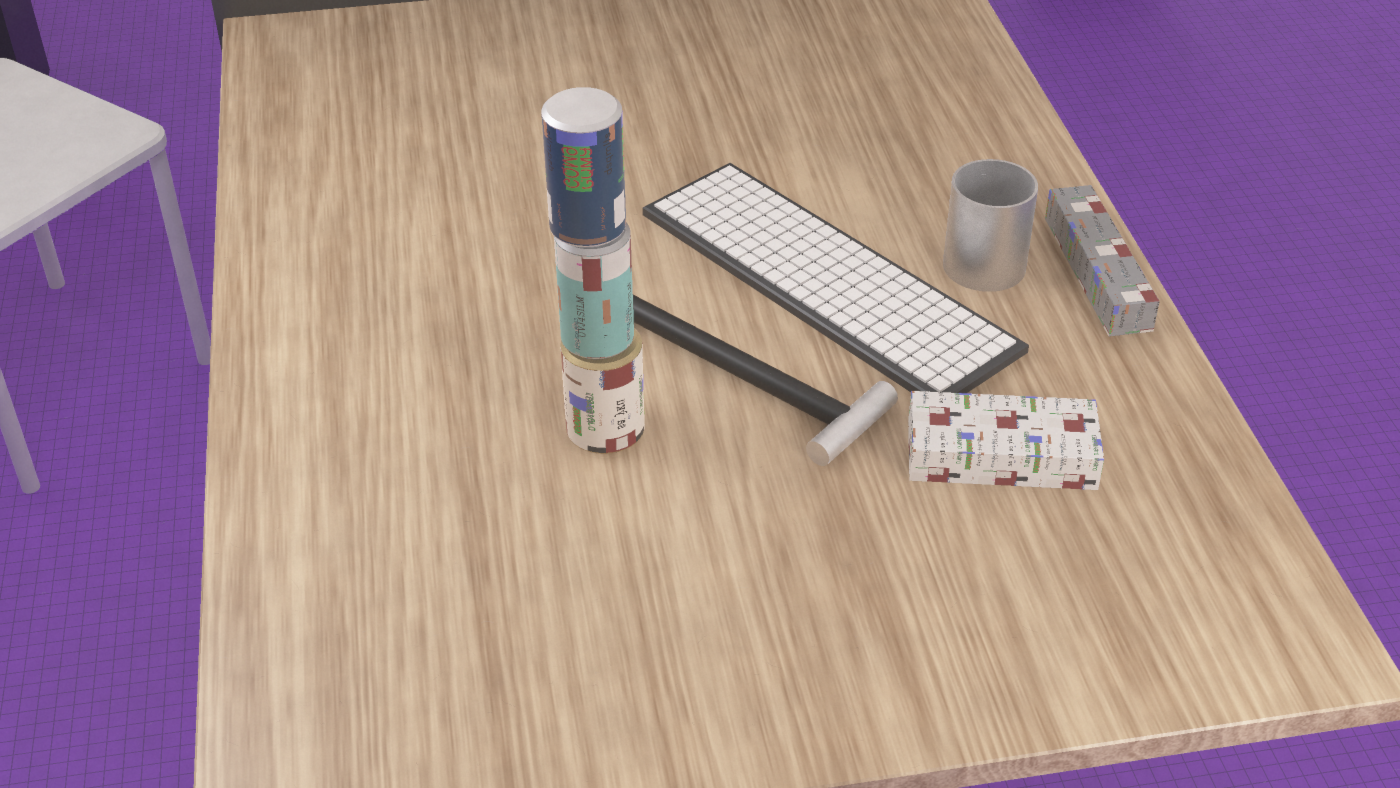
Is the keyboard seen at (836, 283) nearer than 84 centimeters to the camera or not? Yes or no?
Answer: No.
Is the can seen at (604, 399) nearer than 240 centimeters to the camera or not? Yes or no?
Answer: Yes.
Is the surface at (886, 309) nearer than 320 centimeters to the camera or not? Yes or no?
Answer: Yes.
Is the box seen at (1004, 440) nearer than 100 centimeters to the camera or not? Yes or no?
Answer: No.
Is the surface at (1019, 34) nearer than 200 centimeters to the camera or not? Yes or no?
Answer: No.
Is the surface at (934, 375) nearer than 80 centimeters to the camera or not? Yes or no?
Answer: No.
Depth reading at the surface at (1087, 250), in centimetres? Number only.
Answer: 184
